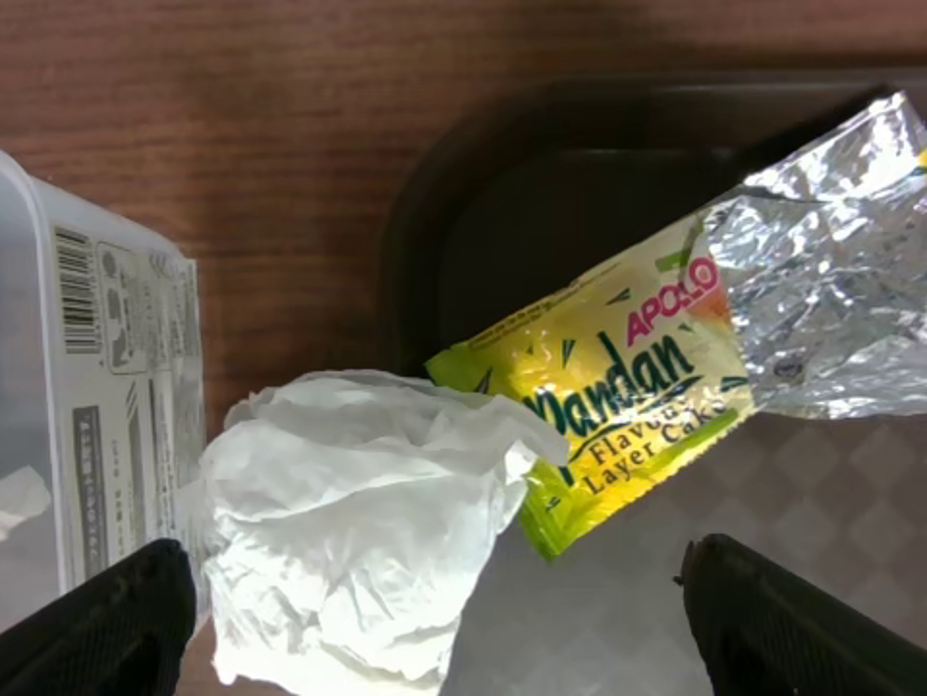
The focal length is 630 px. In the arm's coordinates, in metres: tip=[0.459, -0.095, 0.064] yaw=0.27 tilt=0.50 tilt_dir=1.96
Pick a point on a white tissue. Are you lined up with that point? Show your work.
White tissue: at (365, 464)
Going straight down, the gripper lands at: (434, 537)
Offset right in the picture: about -0.013 m
Offset up in the picture: about 0.013 m
Picture right, in the arm's axes = (cos(yaw), sin(yaw)) = (cos(0.27), sin(0.27)) = (0.964, 0.267)
Picture up, in the arm's axes = (-sin(yaw), cos(yaw)) = (-0.267, 0.964)
Move = offset right * picture right + offset up * picture up = -0.013 * (0.964, 0.267) + 0.013 * (-0.267, 0.964) = (-0.016, 0.009) m
Goal = tip + move = (0.459, -0.095) + (-0.016, 0.009) = (0.443, -0.086) m
Length of the move = sqrt((-0.016)^2 + 0.009^2) = 0.018 m
Lined up (within 0.02 m)? 0.018 < 0.02, so yes
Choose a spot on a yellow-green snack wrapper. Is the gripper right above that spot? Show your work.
Yellow-green snack wrapper: at (615, 356)
Going straight down, the gripper lands at: (434, 537)
Offset right in the picture: about 0.038 m
Offset up in the picture: about 0.034 m
Picture right, in the arm's axes = (cos(yaw), sin(yaw)) = (cos(0.27), sin(0.27)) = (0.964, 0.267)
Picture up, in the arm's axes = (-sin(yaw), cos(yaw)) = (-0.267, 0.964)
Move = offset right * picture right + offset up * picture up = 0.038 * (0.964, 0.267) + 0.034 * (-0.267, 0.964) = (0.028, 0.043) m
Goal = tip + move = (0.459, -0.095) + (0.028, 0.043) = (0.487, -0.052) m
Length of the move = sqrt(0.028^2 + 0.043^2) = 0.051 m
Lined up (within 0.02 m)? 0.051 >= 0.02, so no
